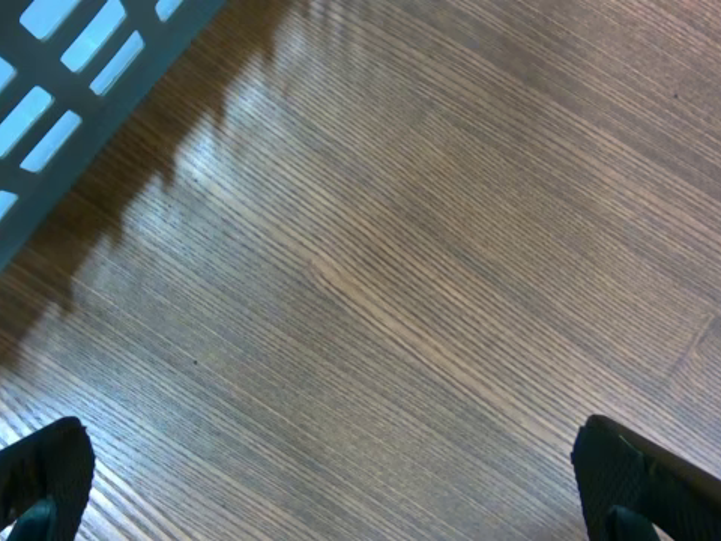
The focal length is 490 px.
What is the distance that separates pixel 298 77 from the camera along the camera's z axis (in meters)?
0.230

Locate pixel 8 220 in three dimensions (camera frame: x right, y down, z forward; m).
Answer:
(-0.135, -0.019, 0.179)

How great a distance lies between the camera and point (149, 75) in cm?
20.9

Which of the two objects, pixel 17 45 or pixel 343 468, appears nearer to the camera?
pixel 17 45

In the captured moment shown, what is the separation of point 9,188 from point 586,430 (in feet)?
0.620

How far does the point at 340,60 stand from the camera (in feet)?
0.761

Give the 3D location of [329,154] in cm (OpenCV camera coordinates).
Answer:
(-1.5, -5.4, 22.8)

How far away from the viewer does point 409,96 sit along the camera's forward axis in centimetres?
23.2

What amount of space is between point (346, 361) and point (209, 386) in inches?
2.47

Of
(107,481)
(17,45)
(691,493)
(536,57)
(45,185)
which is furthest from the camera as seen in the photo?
(536,57)

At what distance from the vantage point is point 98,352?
0.705 feet

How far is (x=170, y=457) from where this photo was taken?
8.39 inches

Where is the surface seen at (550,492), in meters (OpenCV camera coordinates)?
(0.085, 0.099, 0.221)

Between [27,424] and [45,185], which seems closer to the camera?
[45,185]

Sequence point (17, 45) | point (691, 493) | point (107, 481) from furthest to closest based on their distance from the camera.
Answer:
1. point (107, 481)
2. point (17, 45)
3. point (691, 493)

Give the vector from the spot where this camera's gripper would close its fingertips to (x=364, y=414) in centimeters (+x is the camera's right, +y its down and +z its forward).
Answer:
(0.7, 3.0, 12.4)

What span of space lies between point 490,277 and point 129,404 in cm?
17.4

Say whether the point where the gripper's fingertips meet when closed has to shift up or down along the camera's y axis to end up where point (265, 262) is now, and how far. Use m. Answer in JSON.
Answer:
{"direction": "up", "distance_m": 0.038}

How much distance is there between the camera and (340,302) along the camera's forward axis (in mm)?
223

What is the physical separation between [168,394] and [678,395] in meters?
0.232

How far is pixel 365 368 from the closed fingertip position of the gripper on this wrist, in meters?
0.127

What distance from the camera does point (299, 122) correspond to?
228 mm

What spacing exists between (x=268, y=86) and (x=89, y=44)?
8.9 centimetres

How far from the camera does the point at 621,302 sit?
230mm

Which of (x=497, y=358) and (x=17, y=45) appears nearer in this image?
(x=17, y=45)

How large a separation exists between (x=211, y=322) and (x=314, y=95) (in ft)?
0.382

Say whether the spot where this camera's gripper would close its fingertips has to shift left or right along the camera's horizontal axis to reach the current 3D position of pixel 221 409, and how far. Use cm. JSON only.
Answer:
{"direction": "left", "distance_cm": 5.7}
